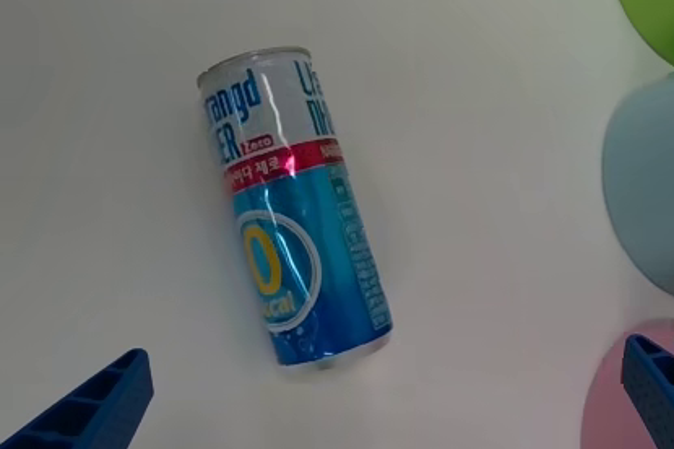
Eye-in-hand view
How much is the width of the can in cm? A rough figure will do.
Answer:
approximately 5 cm
So how long's the can in cm? A rough figure will do.
Answer:
approximately 13 cm
